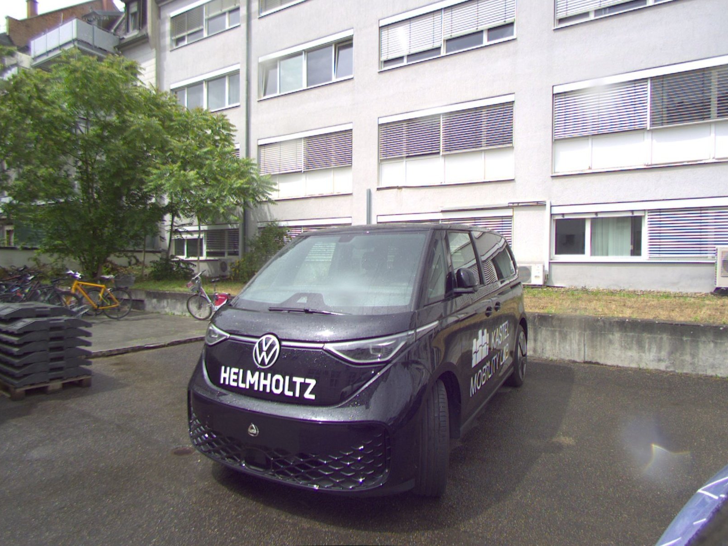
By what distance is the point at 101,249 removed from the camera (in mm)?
14561

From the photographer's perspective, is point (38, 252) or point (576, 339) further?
point (38, 252)

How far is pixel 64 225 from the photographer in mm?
13740

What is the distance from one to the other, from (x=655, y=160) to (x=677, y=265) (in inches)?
97.3

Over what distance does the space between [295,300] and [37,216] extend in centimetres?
1513

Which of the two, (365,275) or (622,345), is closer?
(365,275)

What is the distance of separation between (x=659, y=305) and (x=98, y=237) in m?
14.9

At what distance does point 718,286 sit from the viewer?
412 inches

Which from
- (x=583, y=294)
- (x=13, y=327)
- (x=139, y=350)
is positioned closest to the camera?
(x=13, y=327)

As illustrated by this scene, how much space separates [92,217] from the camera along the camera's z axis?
44.8ft

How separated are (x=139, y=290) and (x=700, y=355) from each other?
12.2 meters

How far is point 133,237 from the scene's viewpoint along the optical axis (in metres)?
14.7

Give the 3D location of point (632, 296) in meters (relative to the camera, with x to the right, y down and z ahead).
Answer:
(5.47, 0.47, 9.40)

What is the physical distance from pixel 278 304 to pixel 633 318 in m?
5.52

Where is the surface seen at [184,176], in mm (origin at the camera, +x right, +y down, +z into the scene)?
(-4871, -2518, 12040)

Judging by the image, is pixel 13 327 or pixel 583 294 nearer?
pixel 13 327

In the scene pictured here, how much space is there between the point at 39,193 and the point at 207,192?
14.6ft

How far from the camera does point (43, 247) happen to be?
45.5 ft

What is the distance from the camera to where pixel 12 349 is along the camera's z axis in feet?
16.0

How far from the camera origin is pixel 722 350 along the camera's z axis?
603 centimetres

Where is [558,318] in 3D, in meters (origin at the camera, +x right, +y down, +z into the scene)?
(2.97, 0.66, 7.04)

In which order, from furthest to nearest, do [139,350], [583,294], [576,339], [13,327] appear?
[583,294], [139,350], [576,339], [13,327]

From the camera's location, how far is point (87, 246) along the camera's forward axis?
13950 mm
